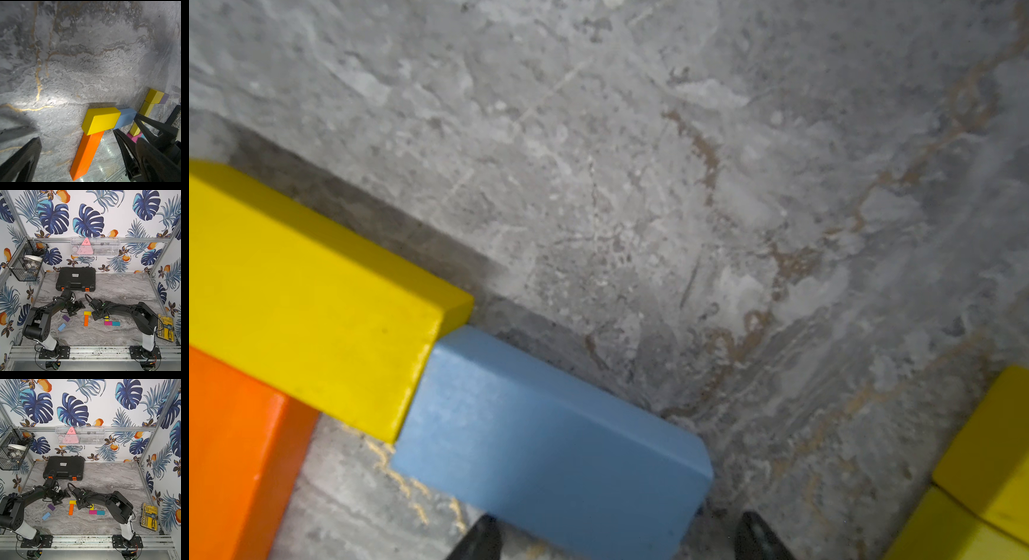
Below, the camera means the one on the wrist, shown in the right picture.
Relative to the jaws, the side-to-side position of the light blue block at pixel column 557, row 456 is 13 millimetres left.
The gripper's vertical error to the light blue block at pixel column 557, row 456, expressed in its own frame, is 28 millimetres up.
